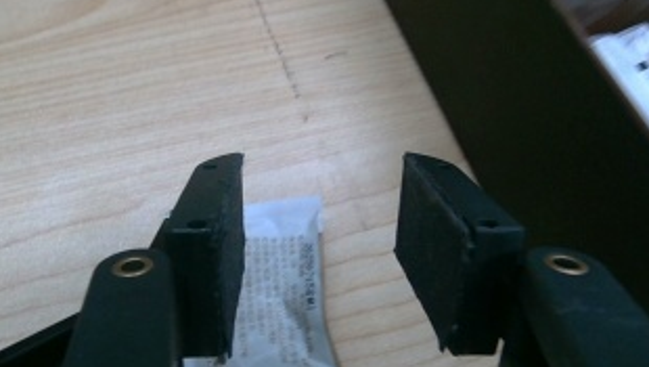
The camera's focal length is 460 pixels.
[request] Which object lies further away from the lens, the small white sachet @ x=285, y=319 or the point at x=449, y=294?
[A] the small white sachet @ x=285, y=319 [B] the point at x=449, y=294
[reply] [A]
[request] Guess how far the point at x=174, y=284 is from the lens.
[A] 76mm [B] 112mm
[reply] [A]
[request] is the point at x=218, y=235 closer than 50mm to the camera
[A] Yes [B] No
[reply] [B]
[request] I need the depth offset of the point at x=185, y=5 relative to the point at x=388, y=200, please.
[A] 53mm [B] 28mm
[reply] [B]
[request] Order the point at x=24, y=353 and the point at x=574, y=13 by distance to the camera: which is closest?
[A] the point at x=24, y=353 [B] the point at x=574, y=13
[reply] [A]
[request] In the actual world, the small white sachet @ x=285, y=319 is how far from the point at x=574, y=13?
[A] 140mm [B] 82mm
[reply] [A]
